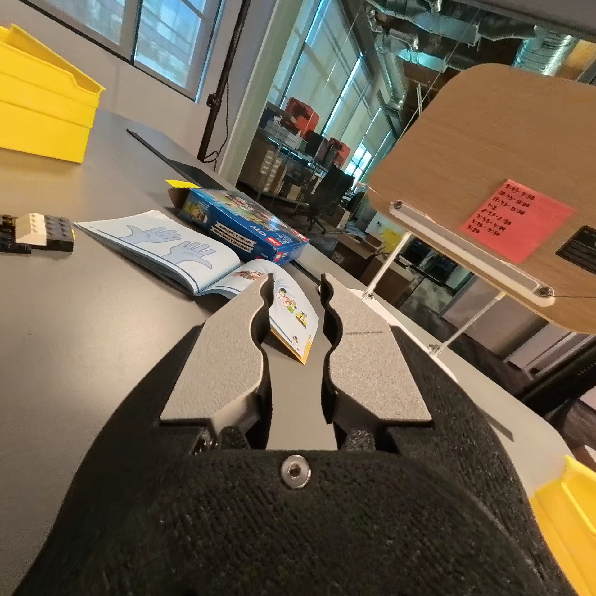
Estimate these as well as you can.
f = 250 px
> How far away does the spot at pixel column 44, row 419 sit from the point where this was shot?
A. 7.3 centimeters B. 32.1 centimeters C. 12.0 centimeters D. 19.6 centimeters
C
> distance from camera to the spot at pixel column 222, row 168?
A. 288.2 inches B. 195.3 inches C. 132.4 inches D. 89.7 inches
C
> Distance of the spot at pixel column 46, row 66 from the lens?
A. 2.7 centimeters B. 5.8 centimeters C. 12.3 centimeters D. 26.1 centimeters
D
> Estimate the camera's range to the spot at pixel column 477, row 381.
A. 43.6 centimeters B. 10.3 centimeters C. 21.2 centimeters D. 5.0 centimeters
A
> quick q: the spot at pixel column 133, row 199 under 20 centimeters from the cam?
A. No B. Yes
A
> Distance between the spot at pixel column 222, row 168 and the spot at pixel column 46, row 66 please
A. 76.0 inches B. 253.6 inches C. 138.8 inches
C
